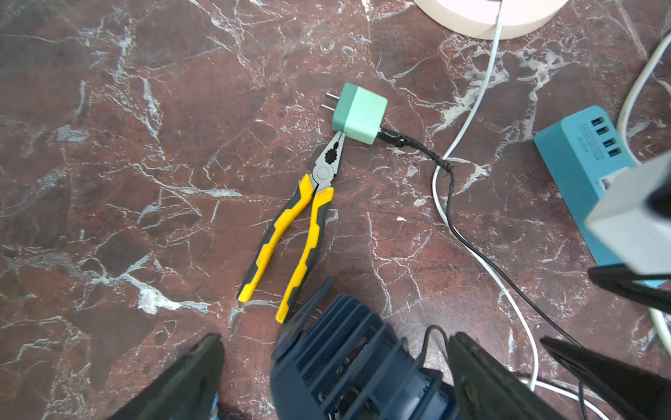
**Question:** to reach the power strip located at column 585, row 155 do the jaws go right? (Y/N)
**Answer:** Y

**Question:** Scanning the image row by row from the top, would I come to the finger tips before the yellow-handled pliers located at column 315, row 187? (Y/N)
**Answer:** N.

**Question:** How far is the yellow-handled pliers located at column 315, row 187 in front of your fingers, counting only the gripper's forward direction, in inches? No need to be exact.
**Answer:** Still 6 inches.

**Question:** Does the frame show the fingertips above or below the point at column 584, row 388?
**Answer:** The fingertips appear above the point at column 584, row 388 in the frame.

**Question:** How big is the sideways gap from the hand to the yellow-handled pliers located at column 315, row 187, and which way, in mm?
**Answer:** 18 millimeters left, more or less.

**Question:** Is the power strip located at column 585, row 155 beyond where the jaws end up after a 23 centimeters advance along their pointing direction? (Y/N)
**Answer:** N

